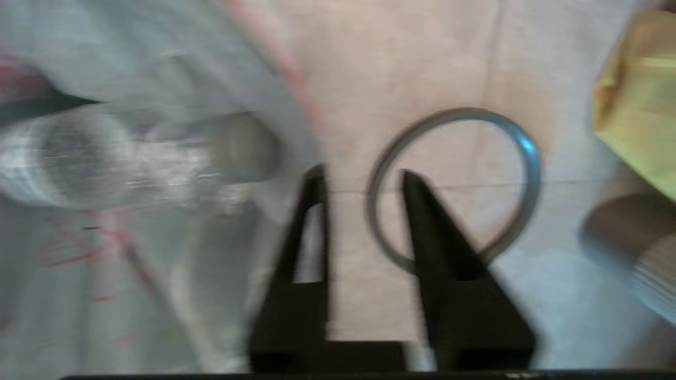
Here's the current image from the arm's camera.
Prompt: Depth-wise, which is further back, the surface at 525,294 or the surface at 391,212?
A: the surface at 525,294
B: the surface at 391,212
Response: A: the surface at 525,294

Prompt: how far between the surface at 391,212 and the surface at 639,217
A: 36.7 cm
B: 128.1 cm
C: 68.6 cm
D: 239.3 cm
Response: A: 36.7 cm

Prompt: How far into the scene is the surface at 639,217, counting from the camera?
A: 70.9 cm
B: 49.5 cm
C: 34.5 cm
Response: B: 49.5 cm

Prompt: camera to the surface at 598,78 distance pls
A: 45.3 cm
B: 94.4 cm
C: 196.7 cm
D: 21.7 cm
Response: A: 45.3 cm

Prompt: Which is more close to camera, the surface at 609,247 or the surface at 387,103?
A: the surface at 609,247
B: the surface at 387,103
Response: B: the surface at 387,103

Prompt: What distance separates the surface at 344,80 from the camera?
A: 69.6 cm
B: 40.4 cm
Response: B: 40.4 cm

